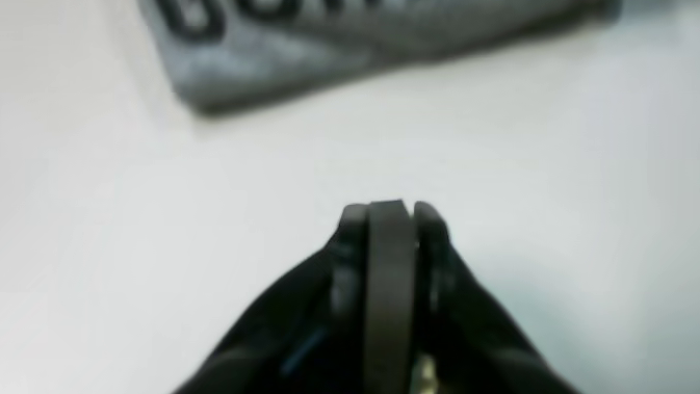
Question: So which is further, the spot at pixel (53, 311) or the spot at pixel (373, 80)?
Answer: The spot at pixel (373, 80).

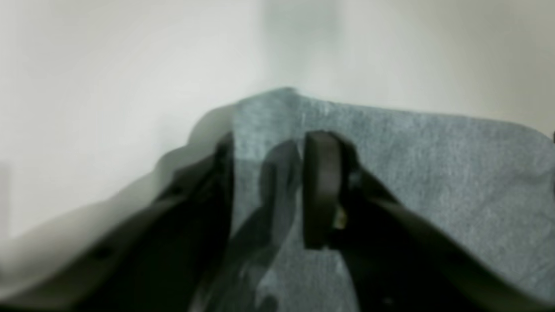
Question: So which is further, the spot at pixel (518, 42) or the spot at pixel (418, 81)?
Answer: The spot at pixel (518, 42).

